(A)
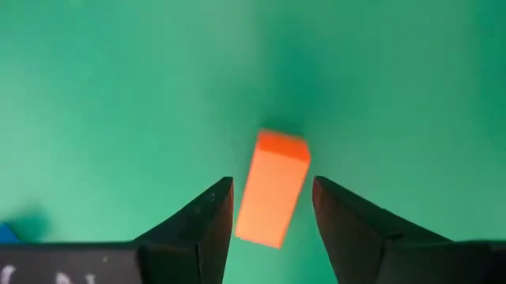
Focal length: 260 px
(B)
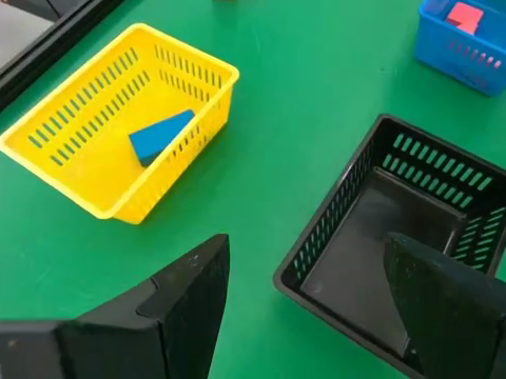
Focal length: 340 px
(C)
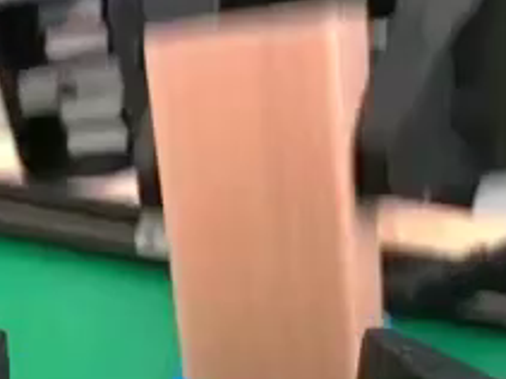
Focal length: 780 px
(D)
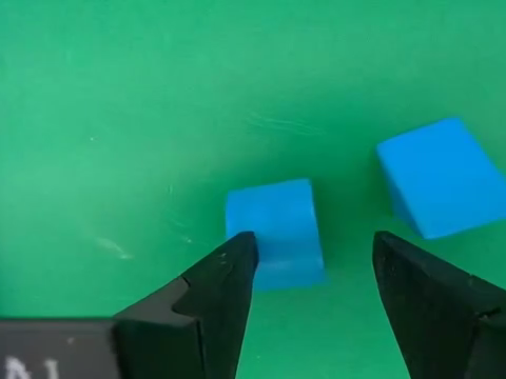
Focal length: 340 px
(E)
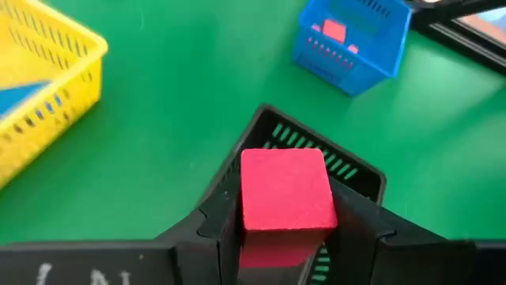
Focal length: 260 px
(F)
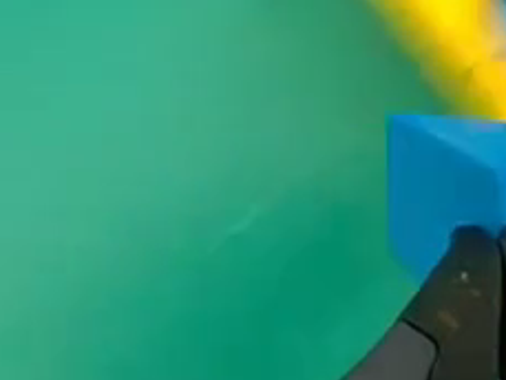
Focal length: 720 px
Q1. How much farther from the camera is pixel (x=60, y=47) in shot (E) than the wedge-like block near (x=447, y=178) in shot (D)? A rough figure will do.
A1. 100 mm

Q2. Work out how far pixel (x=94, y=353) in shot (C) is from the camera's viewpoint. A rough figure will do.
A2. about 491 mm

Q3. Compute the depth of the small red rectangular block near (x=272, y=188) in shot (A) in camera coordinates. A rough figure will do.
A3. about 129 mm

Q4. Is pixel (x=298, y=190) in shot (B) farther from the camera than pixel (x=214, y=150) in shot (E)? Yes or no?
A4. yes

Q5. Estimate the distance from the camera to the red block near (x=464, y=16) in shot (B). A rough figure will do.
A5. about 343 mm

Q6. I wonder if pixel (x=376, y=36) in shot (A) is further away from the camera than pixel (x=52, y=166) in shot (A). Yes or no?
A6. no

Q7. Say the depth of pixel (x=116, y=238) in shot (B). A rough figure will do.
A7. about 272 mm

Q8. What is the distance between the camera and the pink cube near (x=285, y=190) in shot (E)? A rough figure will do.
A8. about 86 mm

